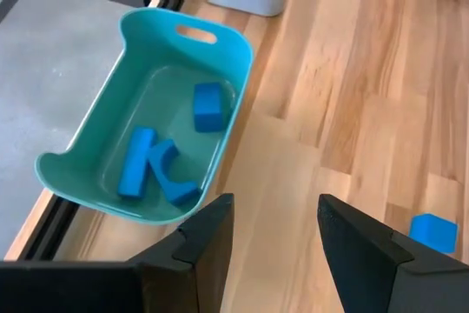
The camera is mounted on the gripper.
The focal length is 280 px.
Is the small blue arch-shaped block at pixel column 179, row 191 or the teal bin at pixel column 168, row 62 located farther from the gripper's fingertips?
the teal bin
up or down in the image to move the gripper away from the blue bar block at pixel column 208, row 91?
down
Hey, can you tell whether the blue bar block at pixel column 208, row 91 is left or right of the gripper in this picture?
left
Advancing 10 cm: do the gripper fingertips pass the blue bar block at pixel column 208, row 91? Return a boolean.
false
